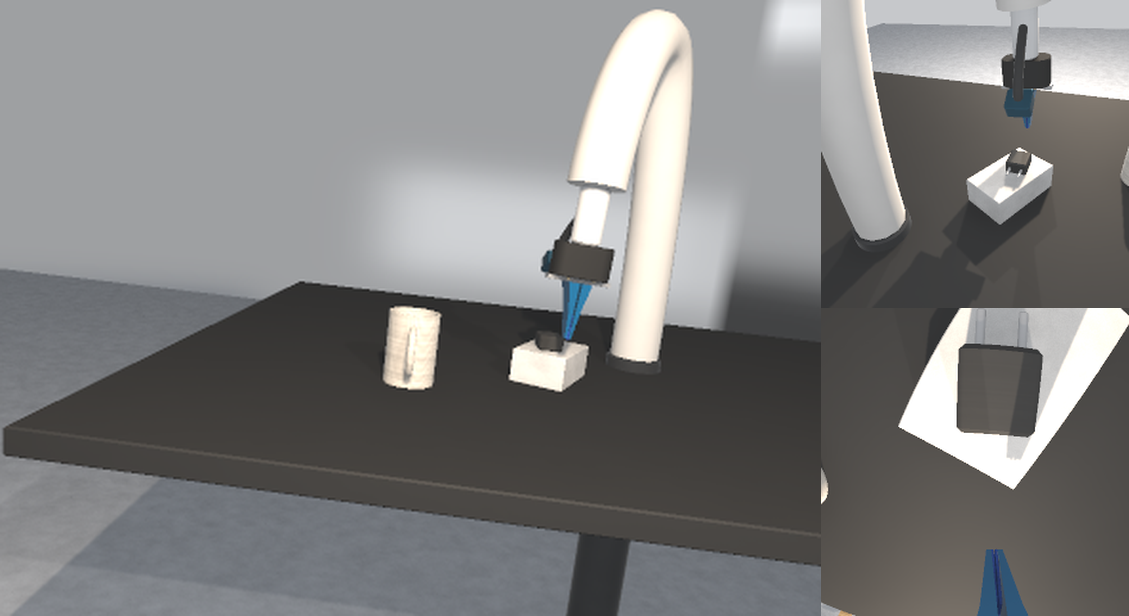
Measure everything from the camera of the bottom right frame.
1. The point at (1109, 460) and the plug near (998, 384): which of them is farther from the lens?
the point at (1109, 460)
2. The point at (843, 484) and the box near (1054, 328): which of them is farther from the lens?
the point at (843, 484)
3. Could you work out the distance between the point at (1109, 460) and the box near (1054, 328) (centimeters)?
12.6 centimeters
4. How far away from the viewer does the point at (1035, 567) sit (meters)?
0.223 meters
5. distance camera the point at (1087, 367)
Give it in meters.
0.099 meters
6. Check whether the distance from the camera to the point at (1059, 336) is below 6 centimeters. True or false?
false
